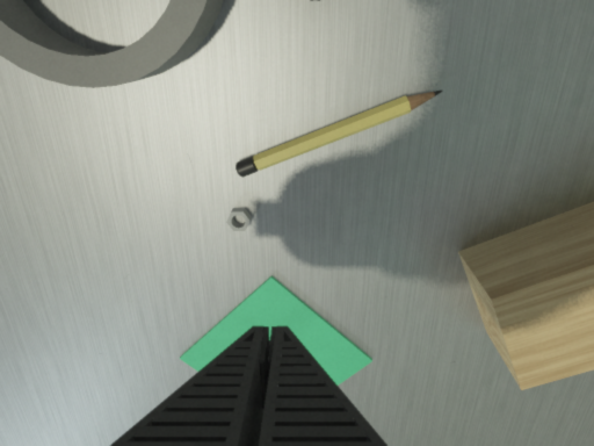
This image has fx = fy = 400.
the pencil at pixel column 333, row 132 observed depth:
16.2 cm
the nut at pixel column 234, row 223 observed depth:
18.5 cm
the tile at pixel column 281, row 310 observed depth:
20.6 cm
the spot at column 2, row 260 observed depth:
20.1 cm
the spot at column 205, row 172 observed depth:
17.8 cm
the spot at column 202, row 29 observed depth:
14.2 cm
